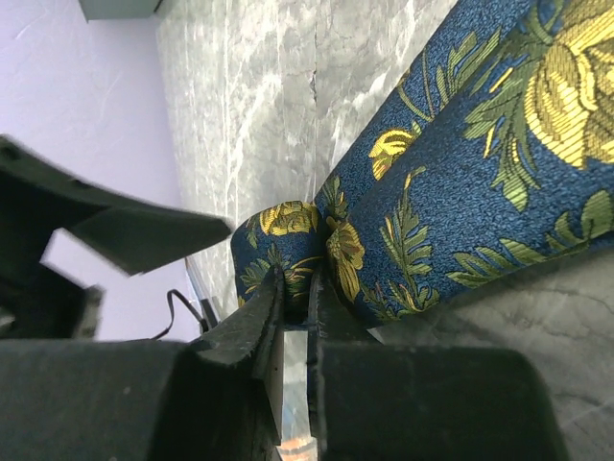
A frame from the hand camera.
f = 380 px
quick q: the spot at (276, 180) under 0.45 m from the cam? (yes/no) Yes
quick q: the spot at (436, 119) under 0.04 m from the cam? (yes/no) No
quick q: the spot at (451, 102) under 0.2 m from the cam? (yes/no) Yes
